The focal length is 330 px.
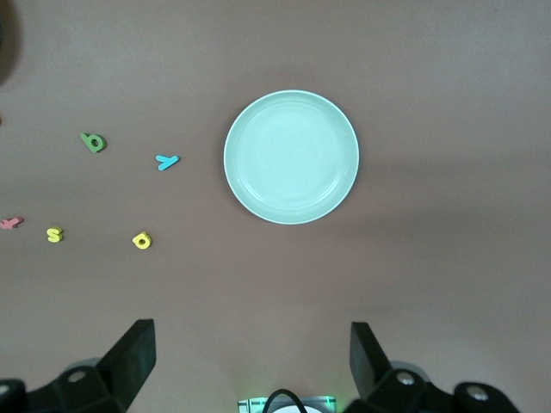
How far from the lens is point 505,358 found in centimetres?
62.7

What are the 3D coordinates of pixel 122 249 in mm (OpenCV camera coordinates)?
(-262, 71, 560)

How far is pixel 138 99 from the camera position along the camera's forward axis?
48.6 cm

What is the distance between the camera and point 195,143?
1.660 feet

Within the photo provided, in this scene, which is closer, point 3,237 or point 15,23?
point 15,23

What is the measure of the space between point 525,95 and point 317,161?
320mm

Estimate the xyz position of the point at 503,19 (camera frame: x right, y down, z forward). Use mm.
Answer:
(311, -260, 456)

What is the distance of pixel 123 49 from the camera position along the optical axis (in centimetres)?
46.5

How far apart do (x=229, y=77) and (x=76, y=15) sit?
0.728 feet

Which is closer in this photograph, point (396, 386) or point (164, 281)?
point (396, 386)

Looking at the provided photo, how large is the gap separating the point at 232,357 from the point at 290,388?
0.135m

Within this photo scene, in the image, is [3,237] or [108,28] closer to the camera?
[108,28]

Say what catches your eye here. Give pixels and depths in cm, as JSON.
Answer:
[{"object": "green plate", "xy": [292, 157], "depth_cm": 50.8}]

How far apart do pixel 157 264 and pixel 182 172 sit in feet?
0.559

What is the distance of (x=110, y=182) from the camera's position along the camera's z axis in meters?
0.524

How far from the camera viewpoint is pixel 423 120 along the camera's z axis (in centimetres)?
49.6

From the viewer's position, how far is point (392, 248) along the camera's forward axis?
1.834 feet

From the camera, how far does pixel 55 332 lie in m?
0.611
